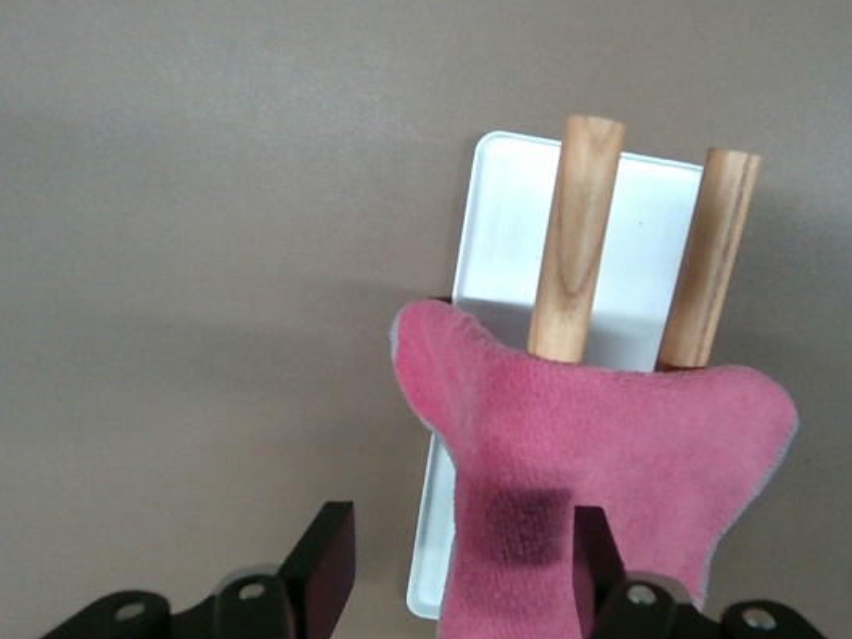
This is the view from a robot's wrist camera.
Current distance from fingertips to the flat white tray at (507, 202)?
15.3 centimeters
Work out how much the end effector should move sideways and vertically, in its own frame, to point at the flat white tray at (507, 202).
right by 1.2 centimeters and up by 10.3 centimeters
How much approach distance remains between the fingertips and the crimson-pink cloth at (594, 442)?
0.6 centimeters
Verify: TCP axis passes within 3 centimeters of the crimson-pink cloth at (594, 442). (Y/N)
N
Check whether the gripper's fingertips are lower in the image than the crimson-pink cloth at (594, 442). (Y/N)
Y
